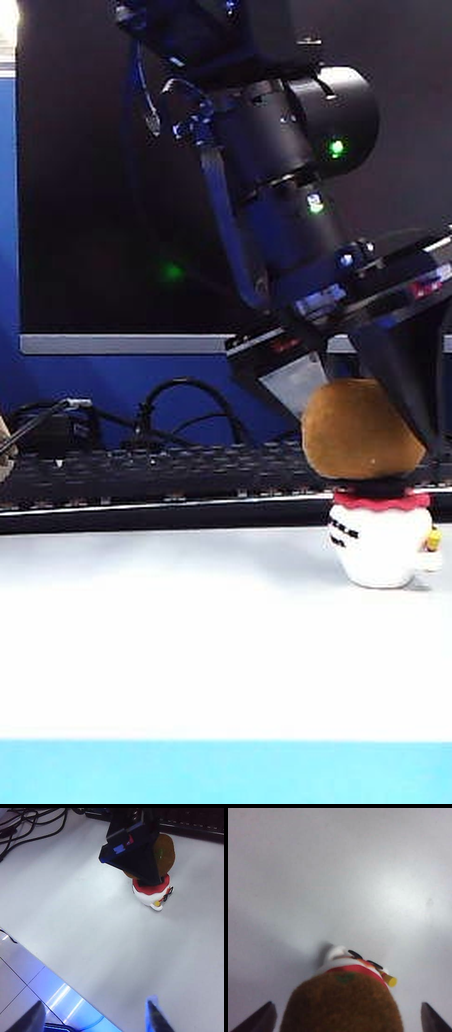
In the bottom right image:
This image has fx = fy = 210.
To get my fingers lined up with the doll at column 355, row 964, which way and how far do I move sideways?
Answer:
1 mm right
Compute the distance along the gripper's forward axis from the finger tips to the doll at column 355, row 964.
Answer:
Approximately 38 mm
To get the kiwi at column 342, row 1004 straight ahead of the gripper, up or down in its camera view?
Answer:
Up
